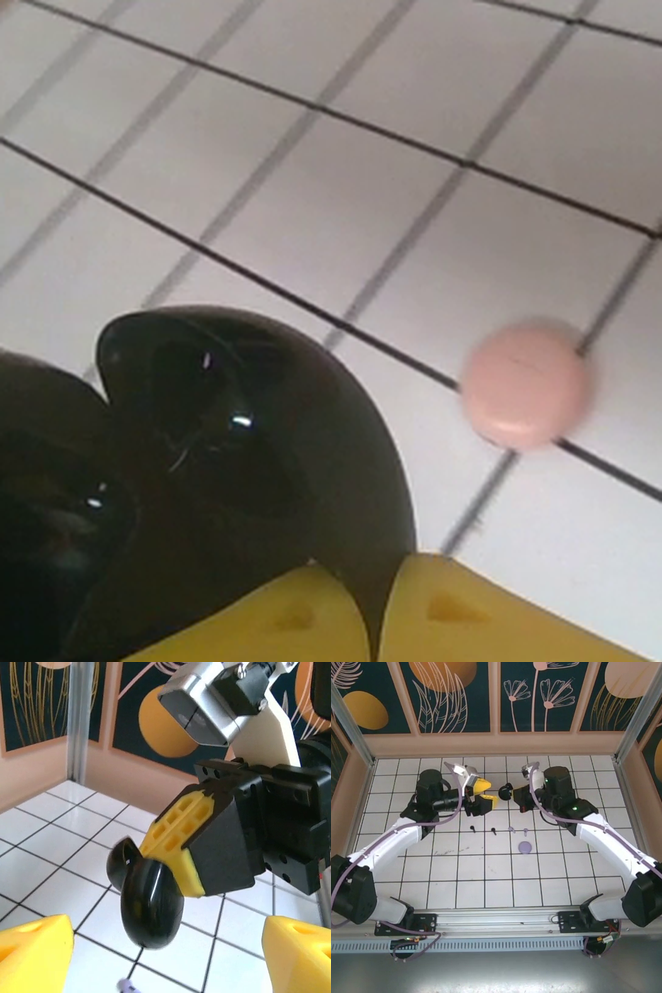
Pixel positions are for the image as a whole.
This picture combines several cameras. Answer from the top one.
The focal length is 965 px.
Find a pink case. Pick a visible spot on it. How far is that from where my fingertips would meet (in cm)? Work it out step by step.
Where the fingertips would meet: pixel (375, 620), depth ≈ 9.3 cm
Pink case: pixel (524, 383), depth ≈ 36.7 cm
Ahead = object depth − fingertip depth = 36.7 − 9.3 = 27.4 cm
Right of the fingertips ≈ 6.3 cm
Down from the fingertips ≈ 1.0 cm
Straight-line distance = √(ahead² + right² + down²) = √(27.4² + 6.3² + 1.0²) = 28.1 cm
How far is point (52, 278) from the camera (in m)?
0.511
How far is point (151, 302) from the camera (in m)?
0.476
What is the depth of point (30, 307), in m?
0.503
